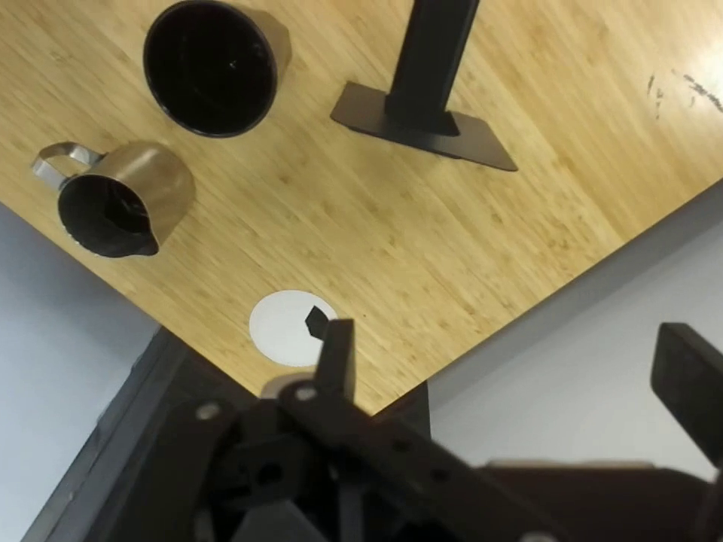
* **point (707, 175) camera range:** 46.4 centimeters
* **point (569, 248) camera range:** 50.5 centimeters
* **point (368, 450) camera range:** 9.0 centimeters
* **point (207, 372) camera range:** 90.8 centimeters
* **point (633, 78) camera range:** 43.2 centimeters
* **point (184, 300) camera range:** 57.3 centimeters
